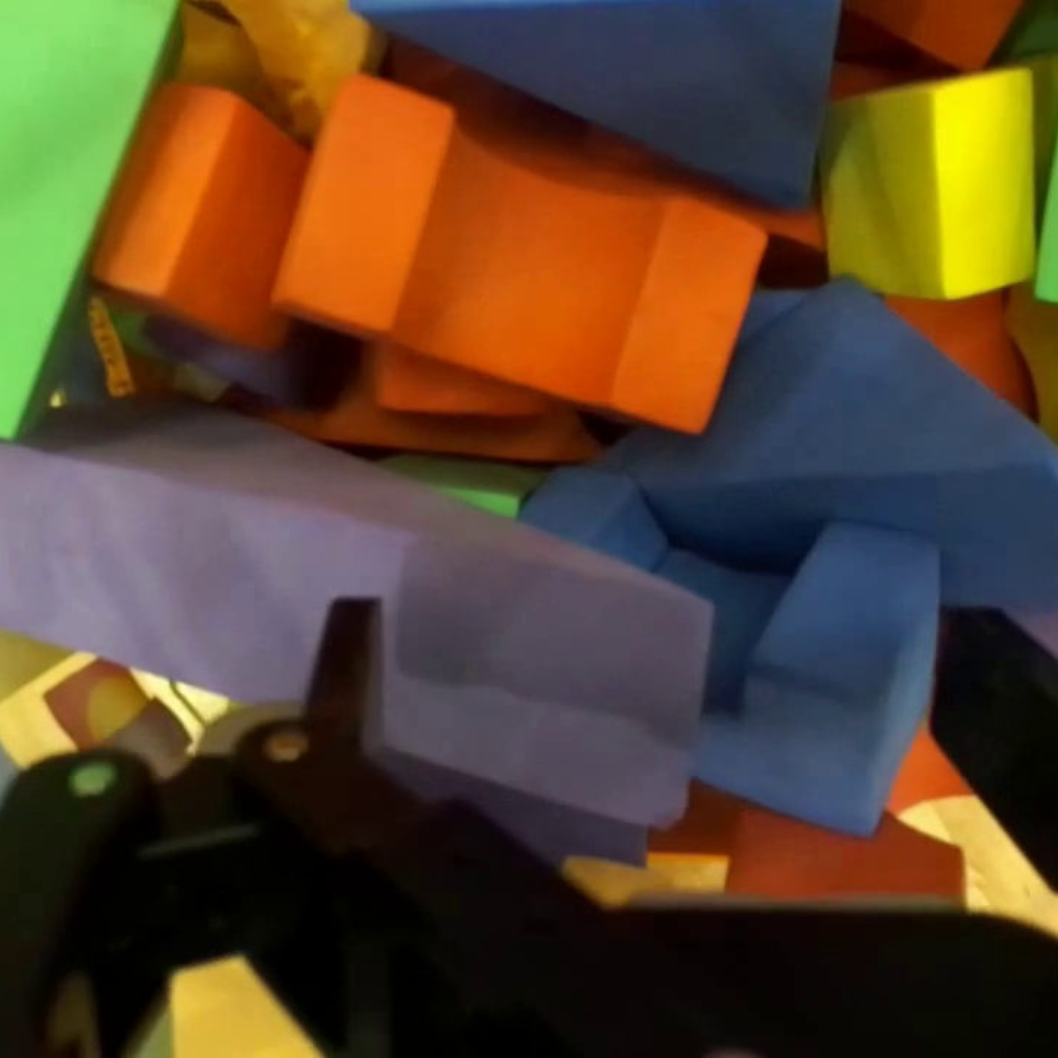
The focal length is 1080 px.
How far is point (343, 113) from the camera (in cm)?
16.6
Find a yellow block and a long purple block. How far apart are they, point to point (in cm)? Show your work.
Yellow block: pixel (929, 184), depth: about 18.6 cm
Long purple block: pixel (187, 551), depth: about 18.0 cm
Offset in the image plane: about 14.1 cm
Depth offset = 18.6 - 18.0 = 0.6 cm
Straight-line distance = sqrt(offset in the image plane^2 + depth offset^2) = sqrt(14.1^2 + 0.6^2) = 14.1 cm
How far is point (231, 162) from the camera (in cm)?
18.0
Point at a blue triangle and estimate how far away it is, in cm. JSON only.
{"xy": [908, 470], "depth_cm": 17.4}
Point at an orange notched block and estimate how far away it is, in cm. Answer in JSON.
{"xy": [525, 272], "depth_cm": 18.0}
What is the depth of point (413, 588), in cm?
16.6
